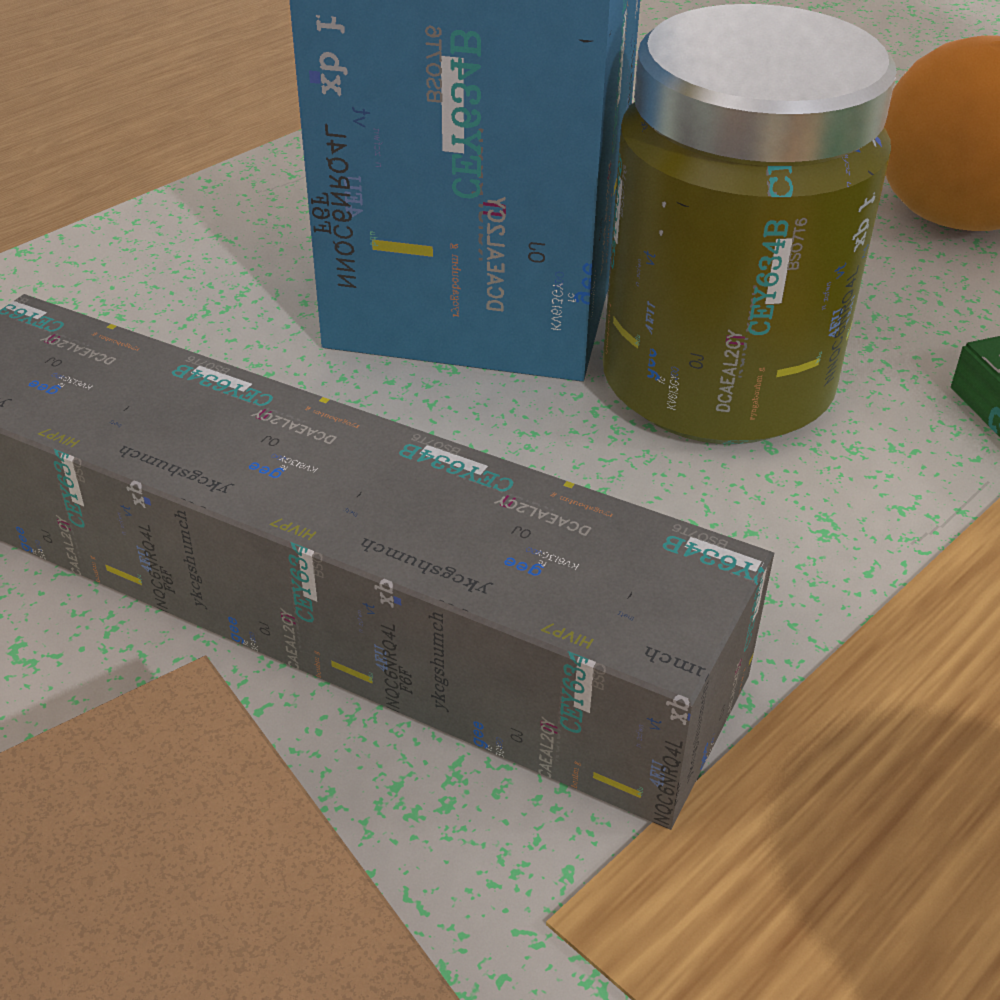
What depth would a depth sensor at the camera report for the box at x=380, y=556, in cm? A rough figure will do. Approximately 25cm.
In this picture, how far from the camera is the jar at x=744, y=218, in cm? A rough figure will do. The depth is 29cm.
Between the surface at x=587, y=813 and the surface at x=287, y=789, which is at greater depth? The surface at x=587, y=813 lies farther out.
The surface at x=130, y=47 is how far from the camera, in cm? A rough figure will do. I'd estimate 245cm.
What is the direct line distance between the jar at x=744, y=218 and the box at x=380, y=556, in cm? A rough figure will do. Straight line: 11cm.
What's the 3D distance the surface at x=287, y=789 to the surface at x=480, y=265, in cm? A rough figure will do. roughly 17cm
Which of the surface at x=585, y=470 or the surface at x=662, y=660 is the shorter distance from the camera? The surface at x=662, y=660 is in front.
Where along the depth axis is the surface at x=480, y=265, counting from the camera, in cm? A rough figure will do. That's 34cm.
